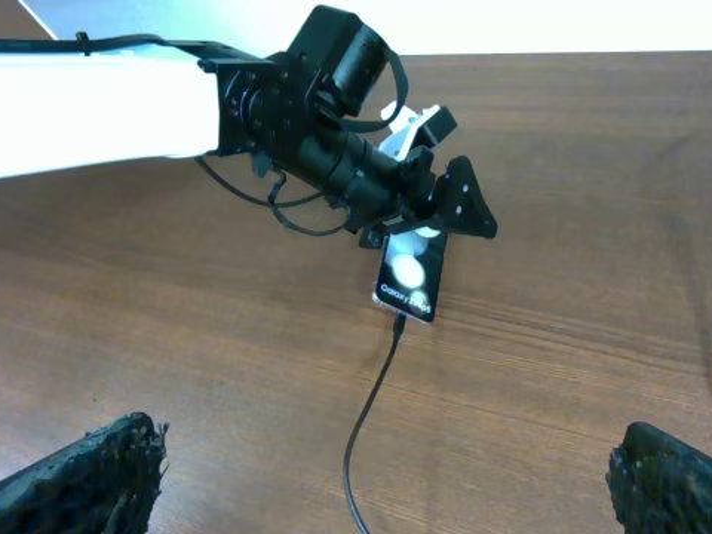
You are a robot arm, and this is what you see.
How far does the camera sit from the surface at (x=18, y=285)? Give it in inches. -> 27.0 inches
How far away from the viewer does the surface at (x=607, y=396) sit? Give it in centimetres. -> 39.0 centimetres
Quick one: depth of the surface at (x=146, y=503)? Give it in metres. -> 0.094 metres
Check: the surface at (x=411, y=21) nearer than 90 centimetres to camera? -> Yes
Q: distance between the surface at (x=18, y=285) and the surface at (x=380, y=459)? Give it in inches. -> 22.3 inches
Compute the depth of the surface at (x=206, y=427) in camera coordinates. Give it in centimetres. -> 48.8 centimetres
